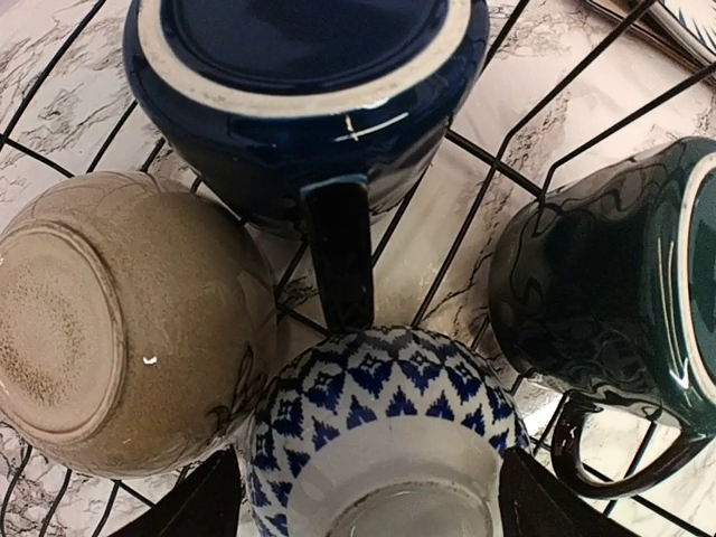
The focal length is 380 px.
The distance separating the blue patterned bowl seen at [384, 431] from the fingertips is 1.7 centimetres.
